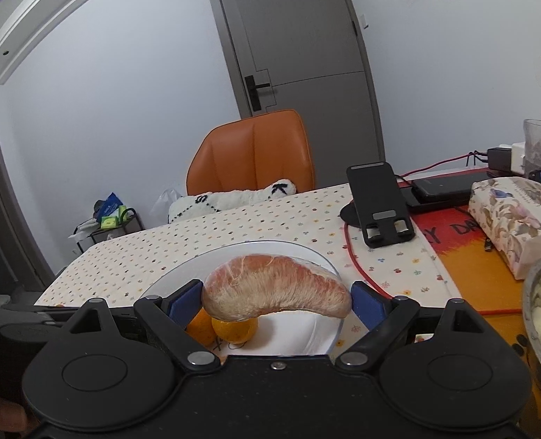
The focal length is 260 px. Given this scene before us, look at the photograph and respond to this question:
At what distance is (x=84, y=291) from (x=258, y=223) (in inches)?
13.29

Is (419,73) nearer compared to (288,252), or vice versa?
(288,252)

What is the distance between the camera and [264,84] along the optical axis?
57.82 inches

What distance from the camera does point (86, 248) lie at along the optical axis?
6.132 feet

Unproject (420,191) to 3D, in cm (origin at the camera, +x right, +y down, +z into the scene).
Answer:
(21.5, -4.1, 33.0)

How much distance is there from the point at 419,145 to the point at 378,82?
545mm

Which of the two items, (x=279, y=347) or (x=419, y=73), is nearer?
(x=279, y=347)

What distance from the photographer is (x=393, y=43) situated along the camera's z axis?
3.142 ft

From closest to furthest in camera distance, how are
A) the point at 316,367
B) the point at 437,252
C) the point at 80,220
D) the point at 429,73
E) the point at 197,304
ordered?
the point at 316,367, the point at 197,304, the point at 437,252, the point at 429,73, the point at 80,220

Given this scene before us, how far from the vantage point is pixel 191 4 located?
1221 millimetres

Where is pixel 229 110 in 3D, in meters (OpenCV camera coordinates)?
(-0.262, -0.695, 1.554)

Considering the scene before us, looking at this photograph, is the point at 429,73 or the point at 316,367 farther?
the point at 429,73

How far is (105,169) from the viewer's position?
5.654 ft

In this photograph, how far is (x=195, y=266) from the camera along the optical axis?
0.935 ft

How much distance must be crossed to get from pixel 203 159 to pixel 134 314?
2.732ft

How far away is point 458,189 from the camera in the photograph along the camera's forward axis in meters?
0.306

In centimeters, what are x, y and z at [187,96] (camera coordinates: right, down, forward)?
(-54.6, -80.6, 151.1)

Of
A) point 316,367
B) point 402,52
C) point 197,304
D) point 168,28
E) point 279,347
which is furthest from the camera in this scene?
point 168,28

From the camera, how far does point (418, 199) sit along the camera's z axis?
0.338 meters

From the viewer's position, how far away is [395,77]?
3.577ft

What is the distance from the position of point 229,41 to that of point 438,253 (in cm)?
165.1

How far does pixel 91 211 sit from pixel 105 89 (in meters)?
1.036

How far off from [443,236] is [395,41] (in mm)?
1187
